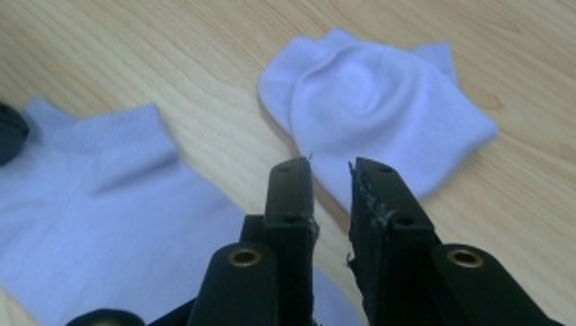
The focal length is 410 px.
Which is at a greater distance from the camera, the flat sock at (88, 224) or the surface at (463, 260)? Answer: My answer is the flat sock at (88, 224).
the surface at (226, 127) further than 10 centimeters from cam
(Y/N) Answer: Y
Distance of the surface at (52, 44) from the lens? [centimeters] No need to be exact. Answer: It's roughly 21 centimeters from the lens.
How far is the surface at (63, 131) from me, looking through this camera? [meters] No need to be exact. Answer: Somewhere near 0.18 meters.
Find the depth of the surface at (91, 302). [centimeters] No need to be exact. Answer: Close to 15 centimeters.
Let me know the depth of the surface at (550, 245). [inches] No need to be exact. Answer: The depth is 7 inches.
